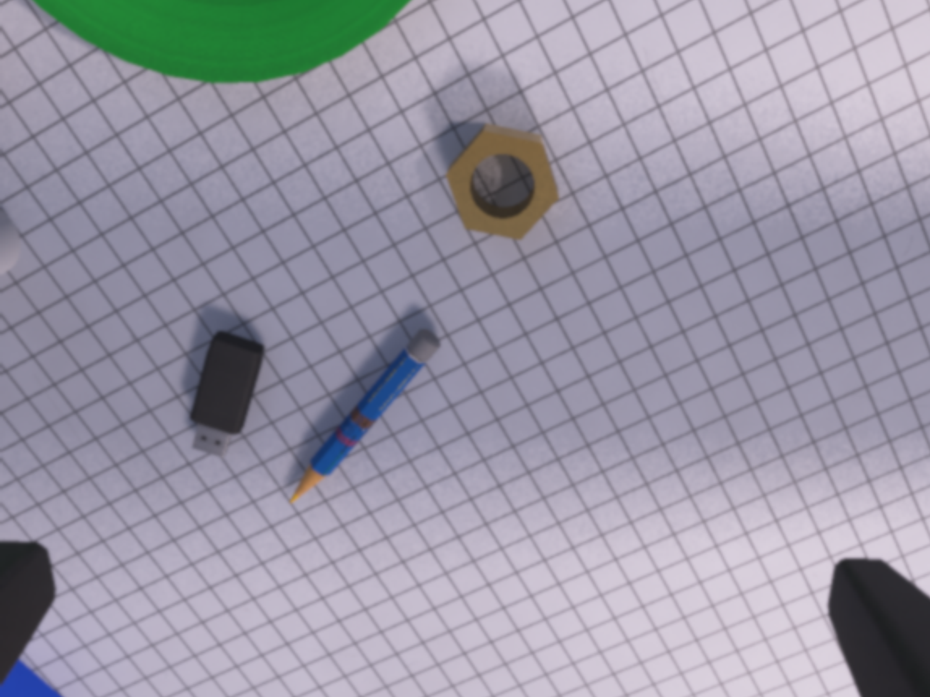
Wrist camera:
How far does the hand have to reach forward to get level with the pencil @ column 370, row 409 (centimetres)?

roughly 20.1 centimetres

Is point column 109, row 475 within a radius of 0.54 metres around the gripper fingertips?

yes

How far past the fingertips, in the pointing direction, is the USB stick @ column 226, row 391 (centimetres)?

roughly 20.1 centimetres

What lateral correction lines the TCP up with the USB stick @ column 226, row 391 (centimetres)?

9.6 centimetres to the left

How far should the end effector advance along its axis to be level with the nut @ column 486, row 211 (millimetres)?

roughly 198 millimetres

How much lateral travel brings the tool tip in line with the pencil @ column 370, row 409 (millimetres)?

45 millimetres to the left

